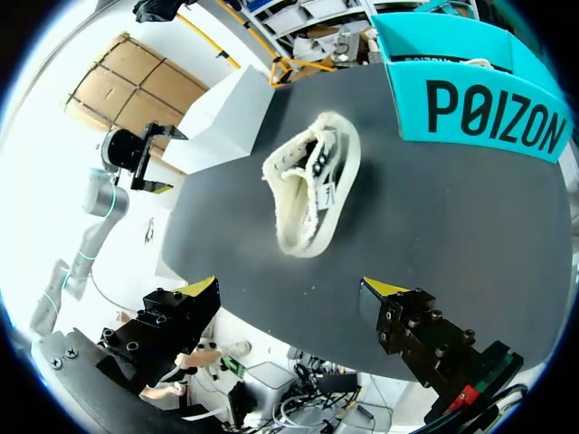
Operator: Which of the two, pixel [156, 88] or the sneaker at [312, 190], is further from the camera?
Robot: pixel [156, 88]
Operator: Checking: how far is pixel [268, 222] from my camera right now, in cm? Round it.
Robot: about 37 cm
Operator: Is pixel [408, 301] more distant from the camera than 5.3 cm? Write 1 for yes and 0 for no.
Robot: 1
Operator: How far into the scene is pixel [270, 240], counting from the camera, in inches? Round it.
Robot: about 14 in
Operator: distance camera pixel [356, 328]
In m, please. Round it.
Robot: about 0.22 m
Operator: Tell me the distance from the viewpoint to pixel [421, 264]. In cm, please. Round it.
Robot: about 21 cm
